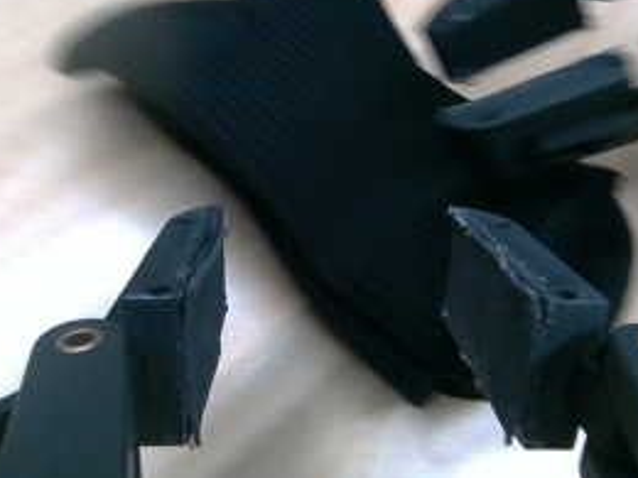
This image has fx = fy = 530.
The nearer to the camera, of point (393, 6) and point (357, 236), is point (357, 236).
The nearer to the camera, of point (376, 403) and point (536, 371), is point (536, 371).
The nearer to the camera, of point (190, 170) and point (290, 442), is point (290, 442).
The depth of point (447, 386) is 13 cm.
